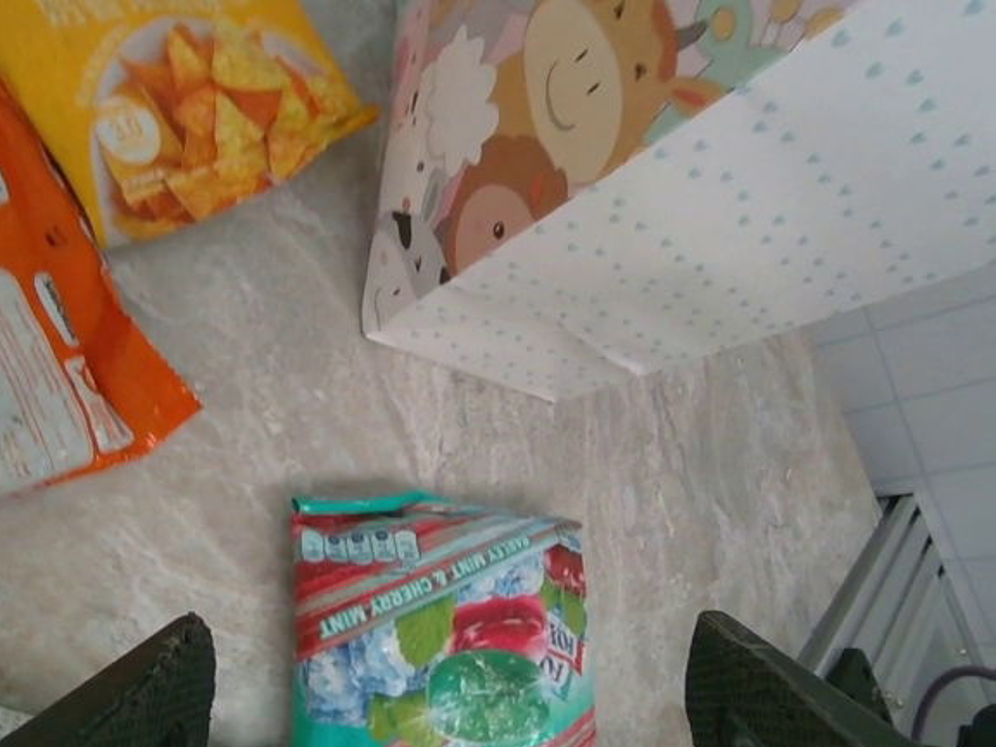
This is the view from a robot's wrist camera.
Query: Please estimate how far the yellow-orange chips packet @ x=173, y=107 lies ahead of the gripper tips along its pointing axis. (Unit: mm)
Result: Something like 178 millimeters.
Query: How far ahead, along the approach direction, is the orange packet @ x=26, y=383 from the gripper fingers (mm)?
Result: Around 94 millimeters to go.
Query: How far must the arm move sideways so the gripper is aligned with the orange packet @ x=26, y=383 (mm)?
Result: Best guess: 113 millimeters to the left.
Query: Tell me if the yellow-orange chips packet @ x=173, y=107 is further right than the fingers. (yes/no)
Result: no
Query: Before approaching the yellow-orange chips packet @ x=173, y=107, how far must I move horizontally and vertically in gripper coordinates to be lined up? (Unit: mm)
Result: You'd move 92 millimeters to the left and 62 millimeters up.
